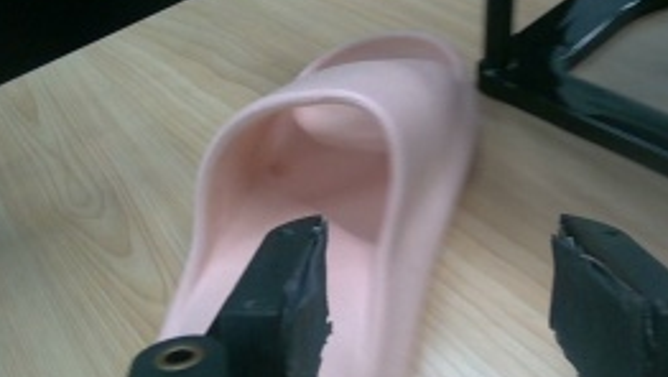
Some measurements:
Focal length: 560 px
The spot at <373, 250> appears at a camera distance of 24.5 centimetres.
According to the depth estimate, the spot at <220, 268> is 25.7 centimetres from the camera.
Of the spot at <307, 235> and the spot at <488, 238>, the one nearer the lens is the spot at <307, 235>.
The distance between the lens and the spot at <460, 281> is 22.6 centimetres.
